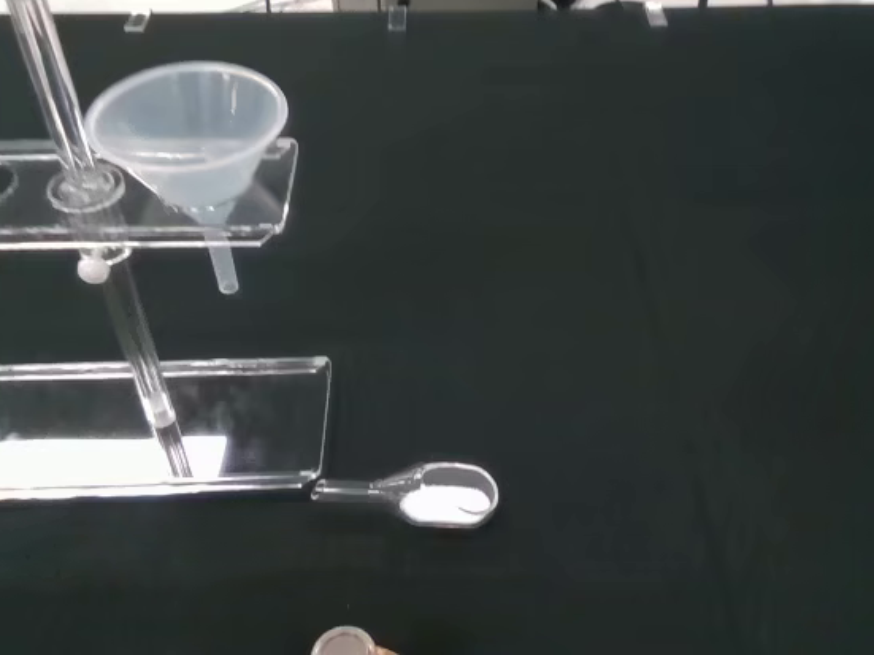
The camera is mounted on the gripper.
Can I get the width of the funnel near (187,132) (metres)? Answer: roughly 0.079m
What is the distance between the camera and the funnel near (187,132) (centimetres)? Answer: roughly 47.9cm
